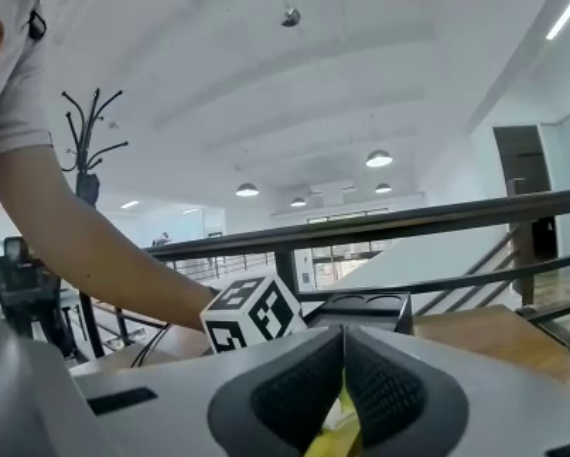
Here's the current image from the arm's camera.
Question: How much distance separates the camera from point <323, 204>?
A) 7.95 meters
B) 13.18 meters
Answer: A

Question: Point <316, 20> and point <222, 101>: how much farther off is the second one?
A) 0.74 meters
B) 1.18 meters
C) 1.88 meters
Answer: C

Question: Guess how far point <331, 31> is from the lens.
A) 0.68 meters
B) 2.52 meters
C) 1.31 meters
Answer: B

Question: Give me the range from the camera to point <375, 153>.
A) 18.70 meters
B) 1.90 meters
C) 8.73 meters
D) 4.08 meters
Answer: D

